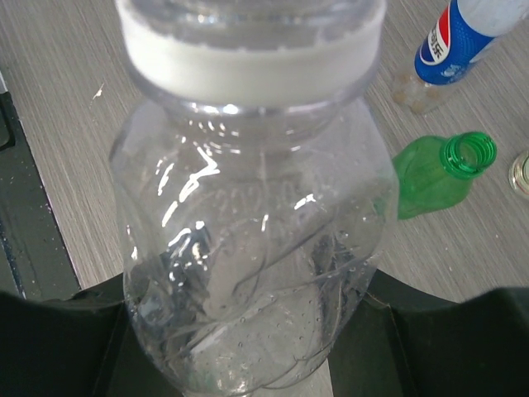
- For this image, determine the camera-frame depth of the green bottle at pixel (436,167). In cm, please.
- about 22.9 centimeters
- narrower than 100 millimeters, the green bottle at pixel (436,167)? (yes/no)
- yes
